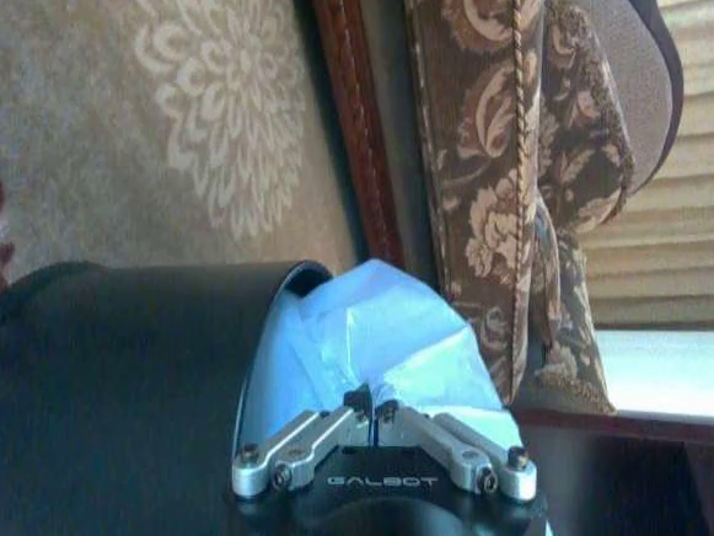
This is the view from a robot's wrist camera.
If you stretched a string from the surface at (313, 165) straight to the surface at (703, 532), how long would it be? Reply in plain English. Straight line: 0.806 m.
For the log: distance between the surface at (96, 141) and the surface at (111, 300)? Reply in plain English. I'd say 0.189 m.
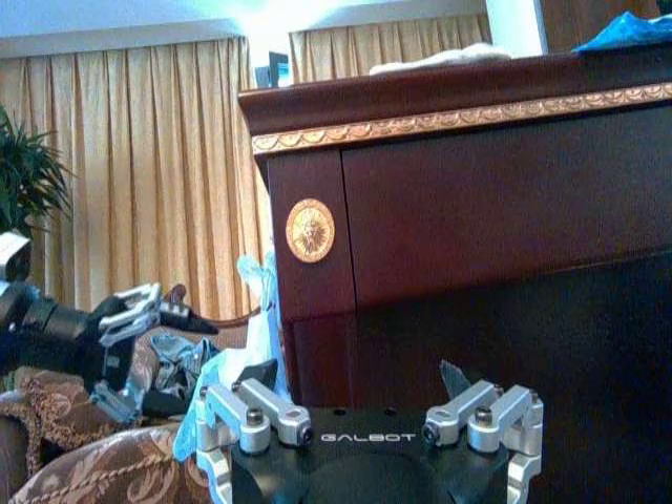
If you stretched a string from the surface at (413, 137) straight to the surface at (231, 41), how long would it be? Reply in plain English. Straight line: 2.793 m.
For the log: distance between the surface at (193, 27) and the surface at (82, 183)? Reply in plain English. I'd say 1.187 m.
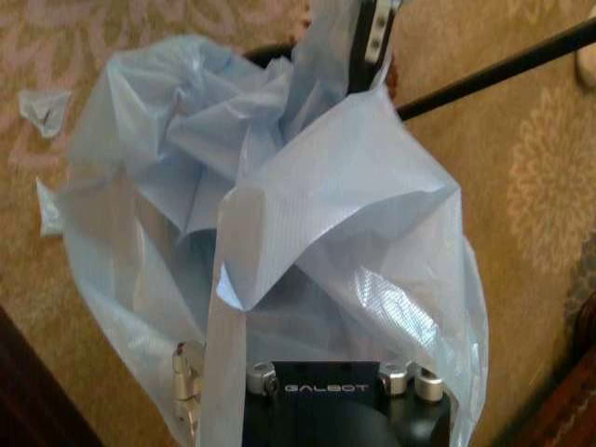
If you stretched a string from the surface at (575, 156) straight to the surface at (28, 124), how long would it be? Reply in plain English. Straight line: 1.050 m.
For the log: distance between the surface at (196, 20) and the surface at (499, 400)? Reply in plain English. I'd say 0.886 m.
